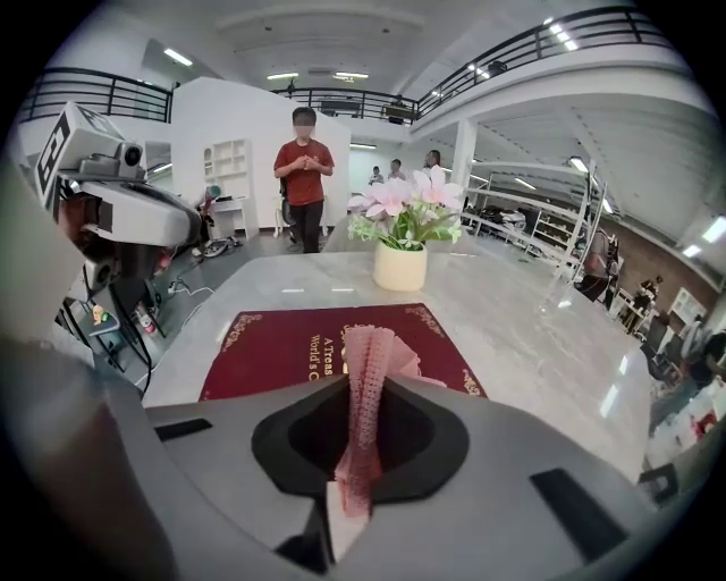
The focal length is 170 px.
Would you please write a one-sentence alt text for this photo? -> A gripper holds a piece of pink material over a table in a large indoor workspace, with a man standing in the background.
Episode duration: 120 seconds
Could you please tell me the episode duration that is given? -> 120 seconds
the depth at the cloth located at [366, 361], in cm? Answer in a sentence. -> It's roughly 9 centimeters from the lens.
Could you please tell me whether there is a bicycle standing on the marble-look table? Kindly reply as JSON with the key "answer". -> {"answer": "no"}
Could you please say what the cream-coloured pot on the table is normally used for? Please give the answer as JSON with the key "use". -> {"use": "holding flowers or plants"}
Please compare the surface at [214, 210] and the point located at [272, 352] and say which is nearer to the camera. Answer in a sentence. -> The closer one is the point located at [272, 352].
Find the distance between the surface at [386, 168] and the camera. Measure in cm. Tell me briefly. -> Estimated at 428 centimeters.
